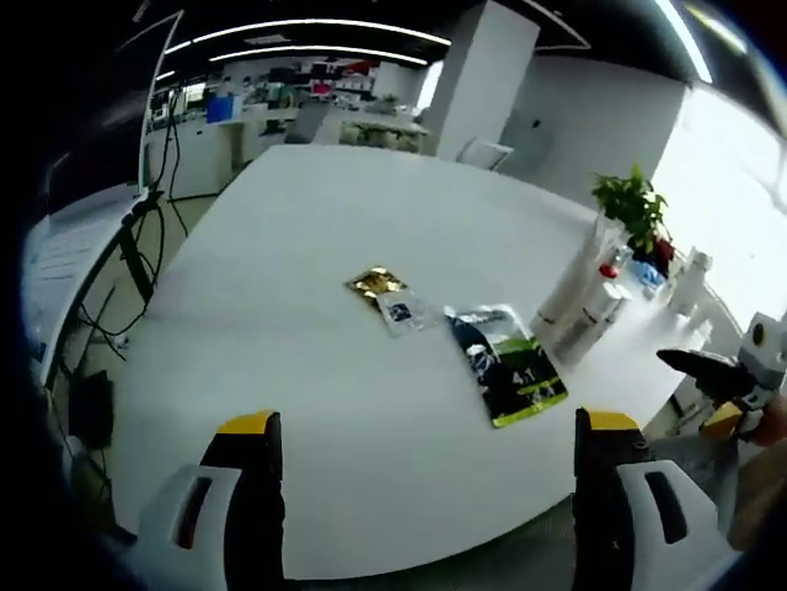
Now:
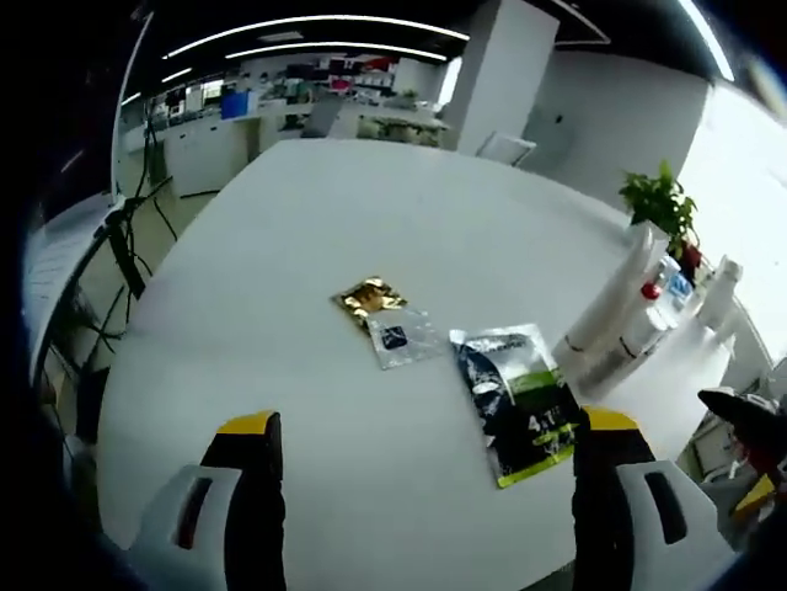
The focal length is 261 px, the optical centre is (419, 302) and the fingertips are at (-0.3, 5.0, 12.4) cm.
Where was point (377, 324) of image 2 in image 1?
[385, 302]
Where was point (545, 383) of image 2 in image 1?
[524, 348]
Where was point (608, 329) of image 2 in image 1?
[573, 304]
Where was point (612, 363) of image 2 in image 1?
[579, 331]
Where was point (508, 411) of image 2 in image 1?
[495, 368]
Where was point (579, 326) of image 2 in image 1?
[549, 302]
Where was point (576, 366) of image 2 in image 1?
[549, 335]
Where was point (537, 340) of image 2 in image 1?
[516, 315]
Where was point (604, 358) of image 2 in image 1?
[571, 328]
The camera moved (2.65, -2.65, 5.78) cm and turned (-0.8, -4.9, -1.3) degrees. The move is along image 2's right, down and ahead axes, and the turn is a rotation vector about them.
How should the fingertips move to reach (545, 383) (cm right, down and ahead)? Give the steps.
Same point in image 1: (524, 348)
Lens distortion: too large to triangulate
Depth ~ 23.8 cm
Right of the camera ~ 13.1 cm
Down from the camera ~ 8.4 cm
From the fingertips = (right, down, depth) - fingertips = (13.1, 8.4, 23.8) - (-0.3, 5.0, 12.4) = (13.4, 3.4, 11.4) cm
If I closed now, would that point be between the fingertips? no
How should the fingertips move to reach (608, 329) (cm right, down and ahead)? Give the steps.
Same point in image 1: (573, 304)
Lens distortion: too large to triangulate
Depth ~ 21.3 cm
Right of the camera ~ 19.2 cm
Down from the camera ~ 2.7 cm
From the fingertips = (right, down, depth) - fingertips = (19.2, 2.7, 21.3) - (-0.3, 5.0, 12.4) = (19.5, -2.3, 8.9) cm
If I closed now, would that point be between the fingertips? no
